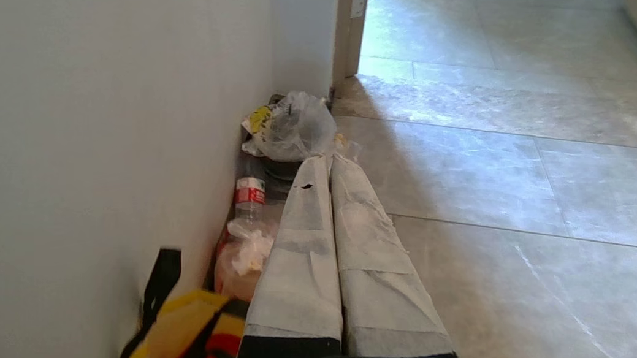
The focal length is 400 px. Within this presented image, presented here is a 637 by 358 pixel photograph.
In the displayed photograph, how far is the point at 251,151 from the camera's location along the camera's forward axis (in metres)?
0.862

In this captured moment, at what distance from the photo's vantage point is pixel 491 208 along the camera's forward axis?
1.016 m

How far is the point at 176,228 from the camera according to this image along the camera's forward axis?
1.961 feet

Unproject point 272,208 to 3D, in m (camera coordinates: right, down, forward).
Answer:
(-0.116, 0.072, 0.971)

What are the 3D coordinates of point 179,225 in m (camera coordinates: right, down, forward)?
(-0.220, 0.073, 0.608)

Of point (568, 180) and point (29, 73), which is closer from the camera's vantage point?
point (29, 73)

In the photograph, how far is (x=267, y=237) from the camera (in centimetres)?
75.3

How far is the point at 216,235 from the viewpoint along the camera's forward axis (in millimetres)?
817

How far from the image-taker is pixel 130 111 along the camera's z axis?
422 mm

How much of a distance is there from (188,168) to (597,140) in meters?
1.198

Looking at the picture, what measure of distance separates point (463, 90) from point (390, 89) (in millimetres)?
248

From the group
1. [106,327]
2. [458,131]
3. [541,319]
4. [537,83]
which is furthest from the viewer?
[537,83]

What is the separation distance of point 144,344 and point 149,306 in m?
0.075

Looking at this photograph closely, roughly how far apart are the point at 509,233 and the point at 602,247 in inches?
7.94

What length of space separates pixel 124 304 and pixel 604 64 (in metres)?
1.778

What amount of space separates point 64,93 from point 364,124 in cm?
98.1

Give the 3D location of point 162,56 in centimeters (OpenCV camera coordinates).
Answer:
(-19.3, -15.1, 48.1)

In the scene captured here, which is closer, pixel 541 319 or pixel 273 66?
pixel 541 319

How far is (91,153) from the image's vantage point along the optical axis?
36.2cm

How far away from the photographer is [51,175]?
0.313m

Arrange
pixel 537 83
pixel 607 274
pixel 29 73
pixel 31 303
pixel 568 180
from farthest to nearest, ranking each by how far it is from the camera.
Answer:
pixel 537 83
pixel 568 180
pixel 607 274
pixel 31 303
pixel 29 73

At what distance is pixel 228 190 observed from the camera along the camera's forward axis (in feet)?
2.856

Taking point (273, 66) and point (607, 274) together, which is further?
point (273, 66)
